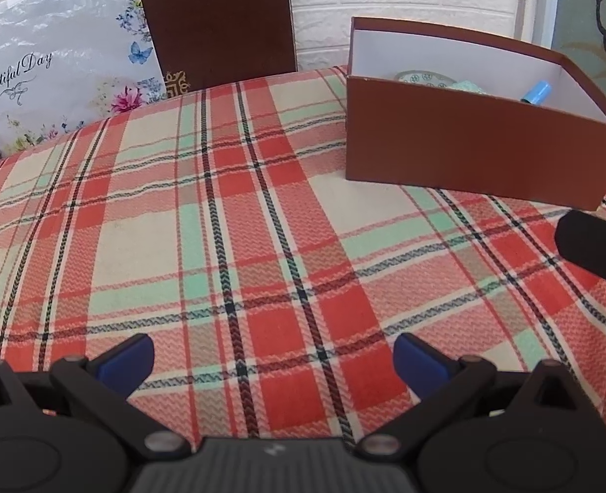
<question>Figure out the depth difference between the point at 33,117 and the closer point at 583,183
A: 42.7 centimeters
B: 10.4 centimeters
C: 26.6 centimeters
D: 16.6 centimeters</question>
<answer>D</answer>
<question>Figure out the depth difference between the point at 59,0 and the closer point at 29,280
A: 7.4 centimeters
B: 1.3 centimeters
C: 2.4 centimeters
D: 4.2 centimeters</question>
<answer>A</answer>
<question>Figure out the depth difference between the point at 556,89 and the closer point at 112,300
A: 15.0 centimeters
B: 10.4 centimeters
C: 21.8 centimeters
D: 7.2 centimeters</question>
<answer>B</answer>
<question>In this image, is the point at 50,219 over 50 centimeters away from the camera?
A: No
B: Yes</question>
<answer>A</answer>
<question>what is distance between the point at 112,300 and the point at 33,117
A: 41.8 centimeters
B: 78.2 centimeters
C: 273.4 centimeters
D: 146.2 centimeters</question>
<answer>A</answer>
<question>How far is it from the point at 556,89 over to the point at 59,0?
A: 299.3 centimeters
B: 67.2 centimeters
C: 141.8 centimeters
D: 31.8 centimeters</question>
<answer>B</answer>
